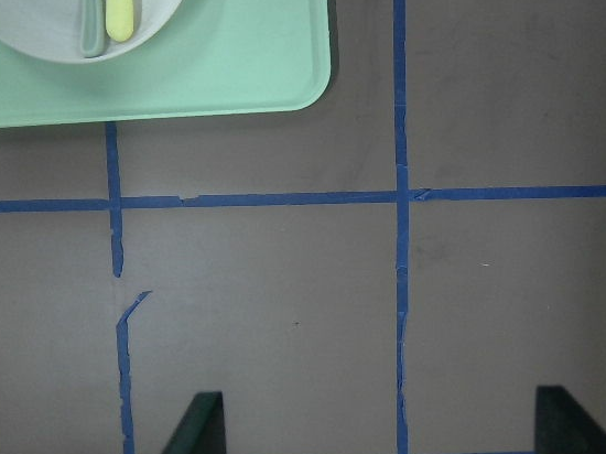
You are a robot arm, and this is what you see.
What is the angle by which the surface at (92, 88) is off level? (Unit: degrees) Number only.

2

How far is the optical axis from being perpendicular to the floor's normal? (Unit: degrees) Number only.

83

